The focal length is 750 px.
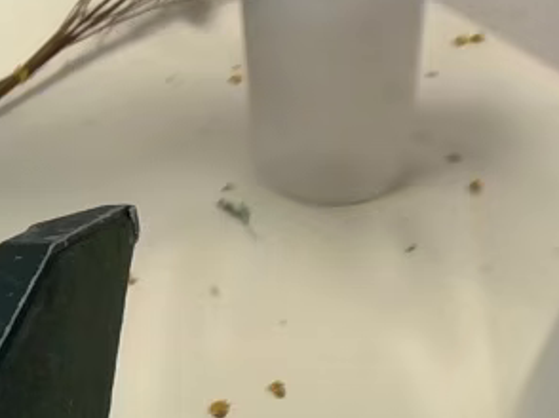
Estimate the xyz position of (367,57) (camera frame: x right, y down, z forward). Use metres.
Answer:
(0.034, -0.058, 0.286)

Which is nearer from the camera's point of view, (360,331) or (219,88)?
(360,331)

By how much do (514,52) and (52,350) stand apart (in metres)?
0.397

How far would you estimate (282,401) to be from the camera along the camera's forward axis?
26.3cm

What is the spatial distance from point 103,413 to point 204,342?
7.70 inches

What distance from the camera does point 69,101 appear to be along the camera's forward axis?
1.312ft

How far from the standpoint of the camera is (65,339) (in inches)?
3.00

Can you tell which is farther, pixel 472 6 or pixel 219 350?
pixel 472 6

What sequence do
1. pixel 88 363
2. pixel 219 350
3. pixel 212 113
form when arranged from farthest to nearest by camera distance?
pixel 212 113, pixel 219 350, pixel 88 363

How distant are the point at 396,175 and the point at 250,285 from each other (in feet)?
0.282

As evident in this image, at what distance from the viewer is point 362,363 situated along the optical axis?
0.275m

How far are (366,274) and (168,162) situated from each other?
0.114 meters

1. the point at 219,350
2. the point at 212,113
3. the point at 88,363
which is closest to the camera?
the point at 88,363

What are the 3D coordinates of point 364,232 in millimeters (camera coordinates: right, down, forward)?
(36, 10, 323)

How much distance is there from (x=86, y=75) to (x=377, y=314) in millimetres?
225

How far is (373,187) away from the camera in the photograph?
0.330 meters

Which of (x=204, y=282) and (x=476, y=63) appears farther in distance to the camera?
(x=476, y=63)

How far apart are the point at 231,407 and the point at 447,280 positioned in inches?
3.97

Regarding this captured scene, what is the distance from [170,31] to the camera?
17.71 inches

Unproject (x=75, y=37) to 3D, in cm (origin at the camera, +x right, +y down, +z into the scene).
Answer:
(-11.7, -9.9, 43.0)

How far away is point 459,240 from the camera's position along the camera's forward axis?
1.045 ft

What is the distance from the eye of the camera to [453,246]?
1.035ft

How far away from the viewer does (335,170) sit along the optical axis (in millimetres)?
320
